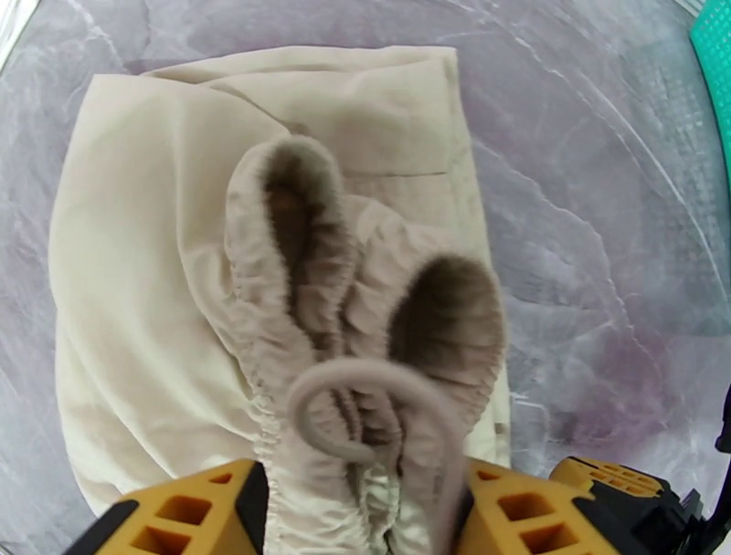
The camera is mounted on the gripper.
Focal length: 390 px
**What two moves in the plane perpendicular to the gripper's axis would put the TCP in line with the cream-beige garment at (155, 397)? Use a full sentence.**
To line the gripper up with the cream-beige garment at (155, 397) in its own frame, it should move 10 cm to the left and 4 cm down.

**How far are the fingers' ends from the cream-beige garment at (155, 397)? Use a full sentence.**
The cream-beige garment lies roughly 12 cm from the fingertips.

